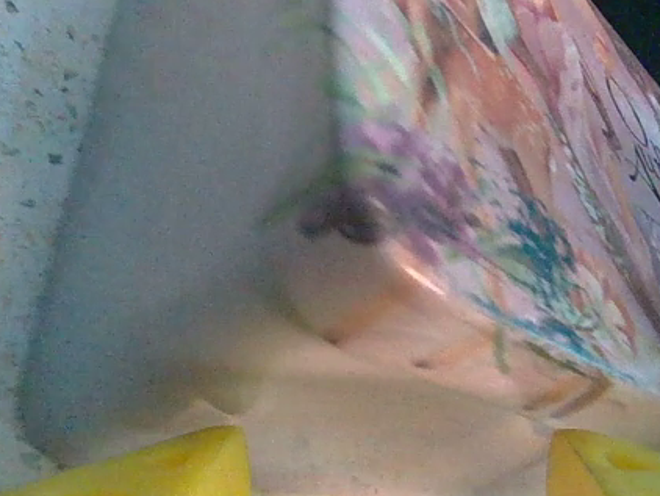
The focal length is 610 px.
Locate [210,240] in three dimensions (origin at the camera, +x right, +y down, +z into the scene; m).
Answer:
(-0.015, -0.001, 0.077)

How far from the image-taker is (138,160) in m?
0.11

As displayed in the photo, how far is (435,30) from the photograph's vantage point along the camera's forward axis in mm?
88

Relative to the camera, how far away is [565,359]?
0.245 feet

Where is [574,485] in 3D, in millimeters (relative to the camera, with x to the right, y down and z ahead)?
(33, 32, 79)

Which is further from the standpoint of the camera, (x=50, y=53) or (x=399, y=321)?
(x=50, y=53)

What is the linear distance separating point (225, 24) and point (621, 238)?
0.08 m

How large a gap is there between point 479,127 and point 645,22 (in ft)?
2.54

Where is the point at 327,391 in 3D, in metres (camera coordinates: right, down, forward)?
(0.000, 0.019, 0.080)

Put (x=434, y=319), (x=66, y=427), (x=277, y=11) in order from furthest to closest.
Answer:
1. (x=66, y=427)
2. (x=277, y=11)
3. (x=434, y=319)

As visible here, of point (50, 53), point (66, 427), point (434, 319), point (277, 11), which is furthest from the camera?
point (50, 53)

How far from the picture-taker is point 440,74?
83 millimetres

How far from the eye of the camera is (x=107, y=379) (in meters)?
0.09

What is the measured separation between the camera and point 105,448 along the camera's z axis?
10.3cm

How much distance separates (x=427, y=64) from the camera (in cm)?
8.1

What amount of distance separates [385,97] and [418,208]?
0.047 feet

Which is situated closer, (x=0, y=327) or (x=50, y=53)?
(x=0, y=327)

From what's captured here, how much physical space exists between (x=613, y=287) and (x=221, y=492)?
0.07 meters

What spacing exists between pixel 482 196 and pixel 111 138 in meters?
0.08

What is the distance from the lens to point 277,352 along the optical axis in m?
0.07

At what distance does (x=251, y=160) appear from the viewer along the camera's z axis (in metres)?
0.07

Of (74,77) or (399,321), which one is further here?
(74,77)
